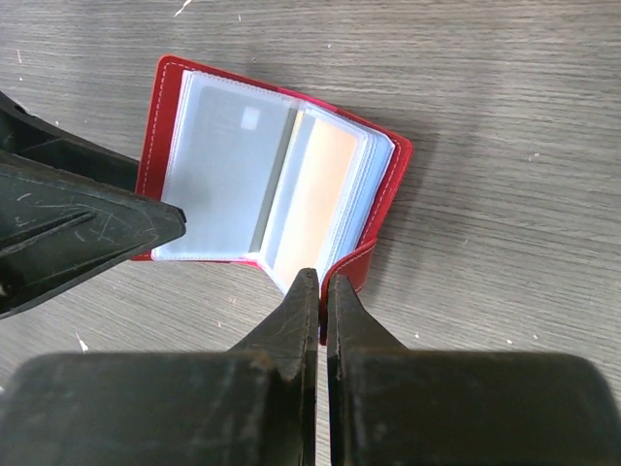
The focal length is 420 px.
**Distance of pixel (x=352, y=278) from the lens?**
I'd estimate 17.3 cm.

**At what distance from the camera does pixel (x=16, y=448) appear?**
Around 3.1 cm.

**depth of pixel (x=615, y=49)**
About 15.5 cm from the camera.

**Could you estimate how much farther pixel (x=392, y=266) is from the camera than pixel (x=12, y=265)?**
The gap is 4.2 cm.

